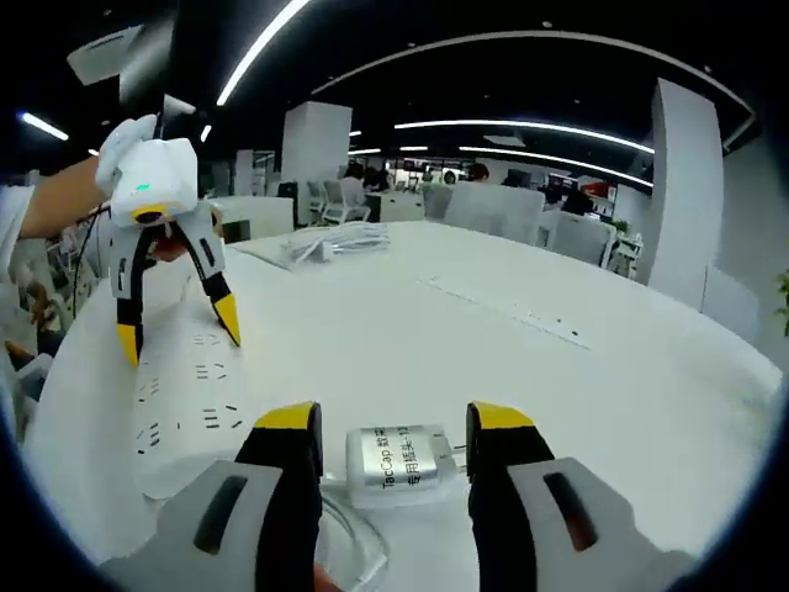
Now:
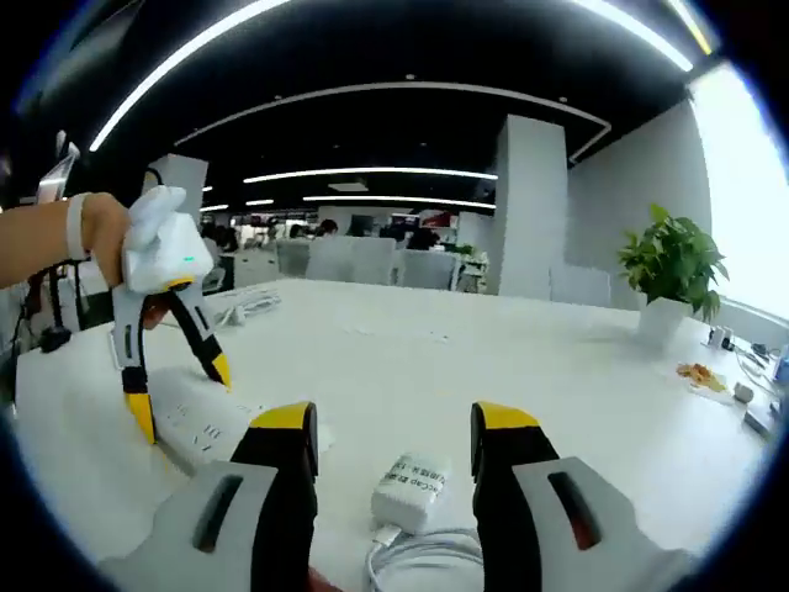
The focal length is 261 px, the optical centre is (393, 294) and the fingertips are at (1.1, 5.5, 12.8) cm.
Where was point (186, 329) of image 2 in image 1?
[196, 263]
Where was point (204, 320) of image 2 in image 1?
[210, 254]
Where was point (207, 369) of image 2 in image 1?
[215, 311]
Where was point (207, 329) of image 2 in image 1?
[213, 266]
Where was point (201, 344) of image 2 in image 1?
[207, 282]
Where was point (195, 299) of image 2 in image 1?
[202, 231]
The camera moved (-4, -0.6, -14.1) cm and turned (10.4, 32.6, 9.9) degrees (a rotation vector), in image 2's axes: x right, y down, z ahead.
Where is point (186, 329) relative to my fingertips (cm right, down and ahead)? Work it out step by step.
Same point in image 1: (196, 263)
Lens distortion: too large to triangulate
Depth by eye ≈ 19.5 cm
Right of the camera ≈ -20.3 cm
Down from the camera ≈ 3.5 cm
Offset = (right, down, depth) − fingertips = (-20.3, 3.5, 19.5) − (1.1, 5.5, 12.8) = (-21.4, -2.0, 6.7) cm
If I closed now, would that point be between the fingertips? no
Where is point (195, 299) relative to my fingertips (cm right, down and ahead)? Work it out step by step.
Same point in image 1: (202, 231)
Lens distortion: too large to triangulate
Depth by eye ≈ 20.5 cm
Right of the camera ≈ -19.8 cm
Down from the camera ≈ 0.5 cm
Offset = (right, down, depth) − fingertips = (-19.8, 0.5, 20.5) − (1.1, 5.5, 12.8) = (-20.9, -5.0, 7.7) cm
If I closed now, would that point be between the fingertips? no
